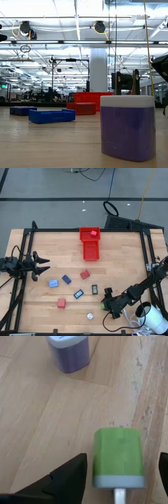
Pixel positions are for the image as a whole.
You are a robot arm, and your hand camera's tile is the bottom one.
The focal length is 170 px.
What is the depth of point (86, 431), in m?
0.13
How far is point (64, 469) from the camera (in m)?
0.08
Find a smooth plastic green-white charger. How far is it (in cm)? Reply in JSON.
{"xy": [118, 459], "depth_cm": 9.4}
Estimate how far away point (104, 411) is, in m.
0.13
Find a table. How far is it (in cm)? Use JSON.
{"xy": [6, 425], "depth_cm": 12.7}
